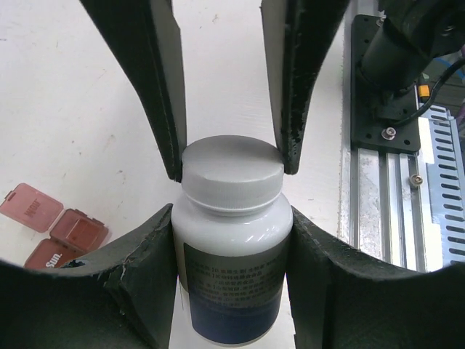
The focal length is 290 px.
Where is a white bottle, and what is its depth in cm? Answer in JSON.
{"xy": [231, 217], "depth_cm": 9.9}
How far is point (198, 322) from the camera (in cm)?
12.4
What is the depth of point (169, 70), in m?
0.083
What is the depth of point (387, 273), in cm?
6.4
